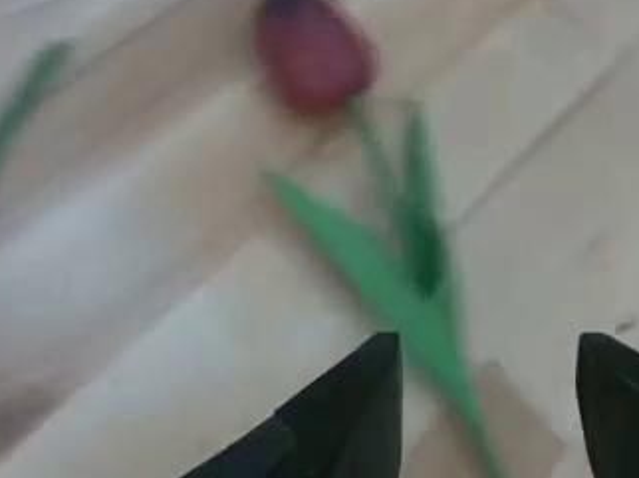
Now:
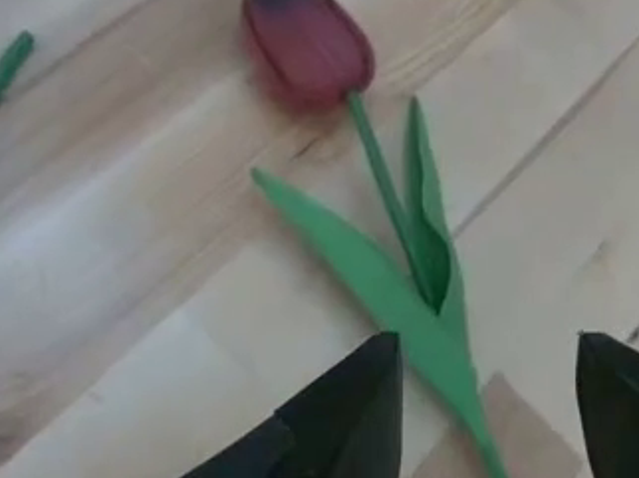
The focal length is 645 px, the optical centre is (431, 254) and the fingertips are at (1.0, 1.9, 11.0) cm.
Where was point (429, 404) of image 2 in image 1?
[422, 389]
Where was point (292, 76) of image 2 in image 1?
[299, 82]
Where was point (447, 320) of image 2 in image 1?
[438, 306]
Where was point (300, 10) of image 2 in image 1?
[307, 22]
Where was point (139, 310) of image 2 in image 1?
[154, 297]
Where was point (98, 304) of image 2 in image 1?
[116, 291]
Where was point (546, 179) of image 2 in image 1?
[541, 177]
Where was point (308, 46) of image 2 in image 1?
[314, 55]
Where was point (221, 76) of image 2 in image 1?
[233, 81]
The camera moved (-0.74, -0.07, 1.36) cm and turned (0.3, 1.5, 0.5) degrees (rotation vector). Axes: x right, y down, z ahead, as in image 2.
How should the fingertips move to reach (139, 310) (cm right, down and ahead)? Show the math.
Match in image 1: (154, 297)
Lens distortion: small
With the camera's turn undone = (154, 297) rotated by (-0.3, -1.5, -0.5) degrees = (134, 303)
Disparity in y = 303 − 310 = -7 px, too small to triangulate
Depth by eye ≈ 18.4 cm
Right of the camera = (x − centre x) × depth / focal length = (139 − 431) × 18.4 / 645 = -8.3 cm
Down from the camera = (y − centre y) × depth / focal length = (310 − 254) × 18.4 / 645 = 1.6 cm
From the fingertips = (right, down, depth) − fingertips = (-8.3, 1.6, 18.4) − (1.0, 1.9, 11.0) = (-9.3, -0.3, 7.4) cm
Would closing now pinch that exact spot? no
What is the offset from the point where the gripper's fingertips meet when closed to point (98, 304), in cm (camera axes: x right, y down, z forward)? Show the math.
Match in image 1: (116, 291)
Lens distortion: small
With the camera's turn undone = (116, 291) rotated by (-0.3, -1.5, -0.5) degrees = (95, 298)
Disparity in y = 298 − 304 = -6 px, too small to triangulate
Depth by eye ≈ 18.1 cm
Right of the camera = (x − centre x) × depth / focal length = (98 − 431) × 18.1 / 645 = -9.3 cm
Down from the camera = (y − centre y) × depth / focal length = (304 − 254) × 18.1 / 645 = 1.4 cm
From the fingertips = (right, down, depth) − fingertips = (-9.3, 1.4, 18.1) − (1.0, 1.9, 11.0) = (-10.3, -0.5, 7.1) cm
Would closing now pinch that exact spot? no
